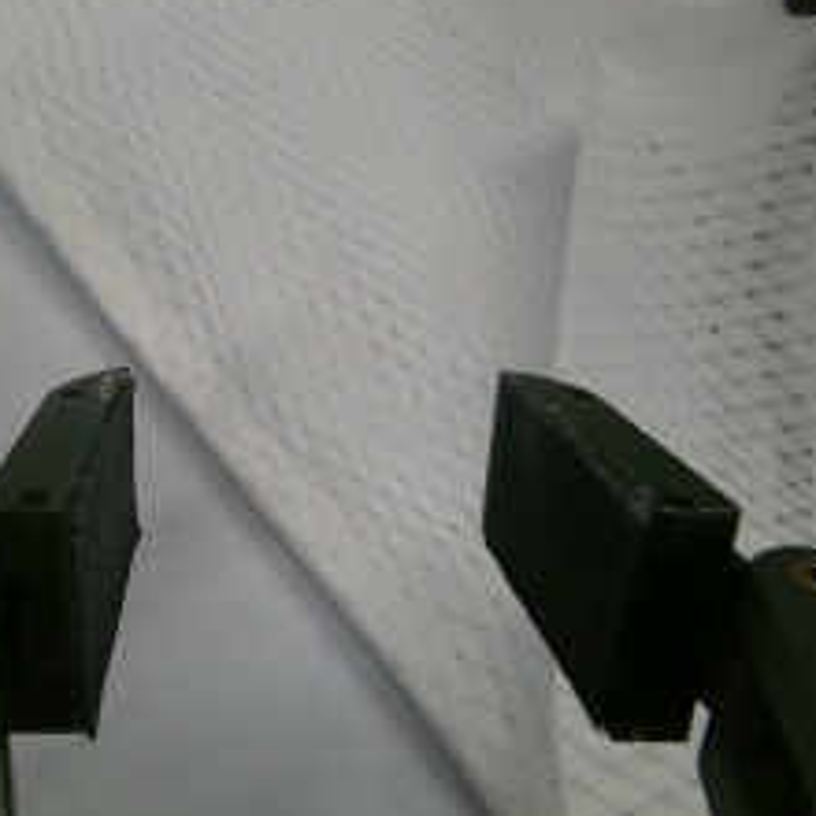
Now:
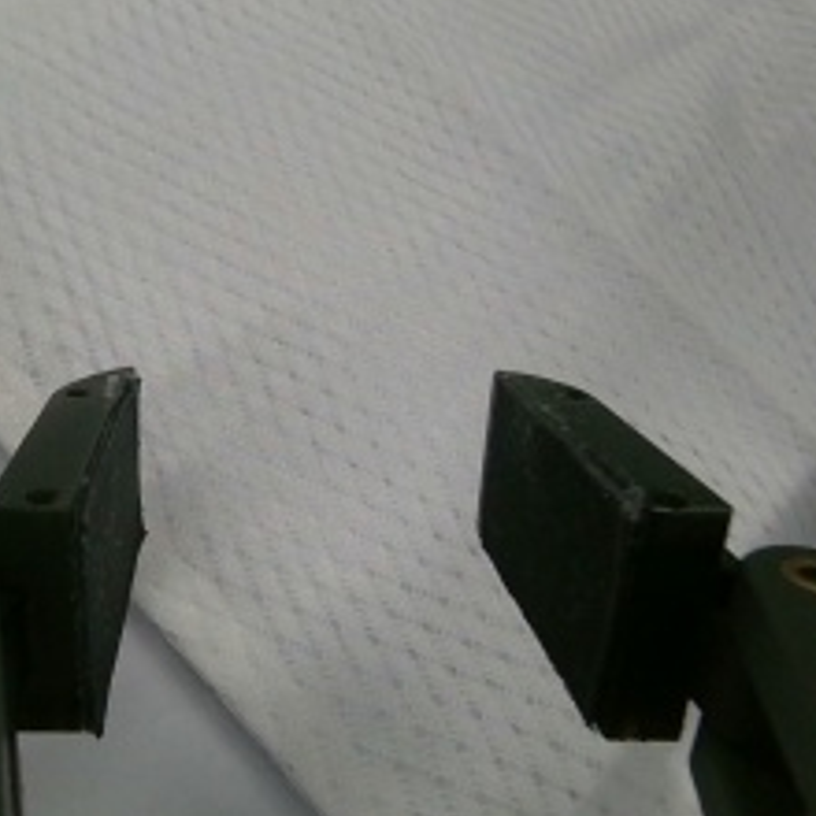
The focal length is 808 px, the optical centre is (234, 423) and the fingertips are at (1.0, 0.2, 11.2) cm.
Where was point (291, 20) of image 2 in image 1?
out of view
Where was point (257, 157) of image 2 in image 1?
[328, 102]
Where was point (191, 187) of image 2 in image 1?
[268, 119]
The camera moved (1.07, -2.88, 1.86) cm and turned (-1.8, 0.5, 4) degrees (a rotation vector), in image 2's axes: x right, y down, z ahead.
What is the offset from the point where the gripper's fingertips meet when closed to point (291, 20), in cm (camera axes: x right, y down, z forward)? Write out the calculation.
Match in image 1: out of view, so can't triangulate
Depth ≈ 19.7 cm
Right of the camera = (x - centre x) * depth / focal length = (291 - 234) * 19.7 / 808 = 1.4 cm
Down from the camera = (y - centre y) * depth / focal length = (20 - 423) * 19.7 / 808 = -9.8 cm
Offset = (right, down, depth) - fingertips = (1.4, -9.8, 19.7) - (1.0, 0.2, 11.2) = (0.4, -10.0, 8.5) cm
If I closed now, would that point be between the fingertips? no
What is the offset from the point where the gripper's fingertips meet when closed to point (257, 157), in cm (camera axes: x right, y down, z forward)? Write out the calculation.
Match in image 1: (328, 102)
Lens distortion: small
Without the rotation = (328, 102) rotated by (1.8, -0.5, -4) degrees = (298, 67)
Shift in y = 67 - 157 = -90 px
Pixels from centre = 67 - 423 = -356 px
Depth = (focal length * move down - pixels from centre * move ahead) / shift = (808 * (-2.88) - (-356) * 1.86) / (-90) = (-2327.04 - (-662.16)) / (-90) = -1664.88 / (-90) = 18.5 cm
Right of the camera = (x - centre x) * depth / focal length = (257 - 234) * 18.5 / 808 = 0.5 cm
Down from the camera = (y - centre y) * depth / focal length = (157 - 423) * 18.5 / 808 = -6.1 cm
Offset = (right, down, depth) - fingertips = (0.5, -6.1, 18.5) - (1.0, 0.2, 11.2) = (-0.5, -6.3, 7.3) cm
If I closed now, would that point be between the fingertips? no
